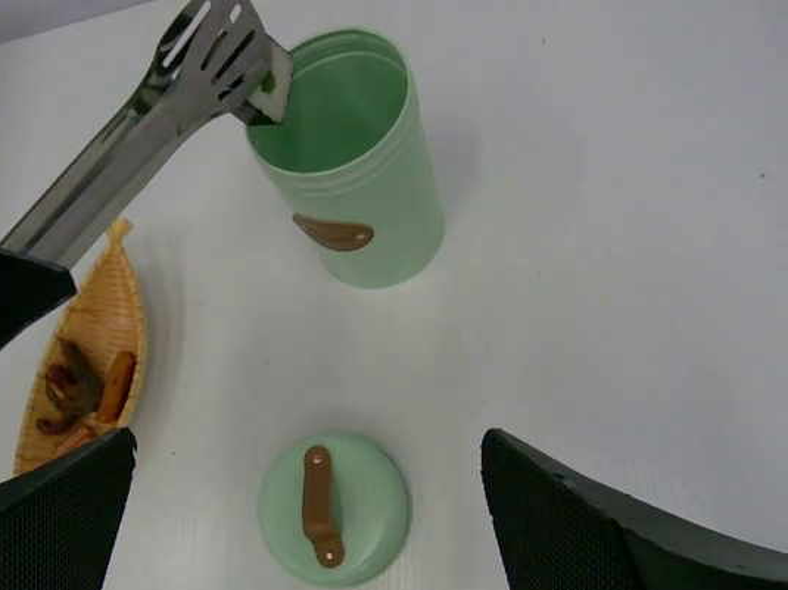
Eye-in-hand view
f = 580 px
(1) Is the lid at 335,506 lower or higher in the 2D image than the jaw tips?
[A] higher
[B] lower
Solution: B
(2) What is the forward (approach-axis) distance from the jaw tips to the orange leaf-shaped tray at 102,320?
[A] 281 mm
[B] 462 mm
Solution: A
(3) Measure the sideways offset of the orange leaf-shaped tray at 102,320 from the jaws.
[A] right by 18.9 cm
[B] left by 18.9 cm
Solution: B
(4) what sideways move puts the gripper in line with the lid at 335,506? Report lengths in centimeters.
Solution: Right by 1.6 cm
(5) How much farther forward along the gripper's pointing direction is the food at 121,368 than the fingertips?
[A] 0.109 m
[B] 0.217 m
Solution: B
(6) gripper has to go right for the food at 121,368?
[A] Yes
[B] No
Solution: B
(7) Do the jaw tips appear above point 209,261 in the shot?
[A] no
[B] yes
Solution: A
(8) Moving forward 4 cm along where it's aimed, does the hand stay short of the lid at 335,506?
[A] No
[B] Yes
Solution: B
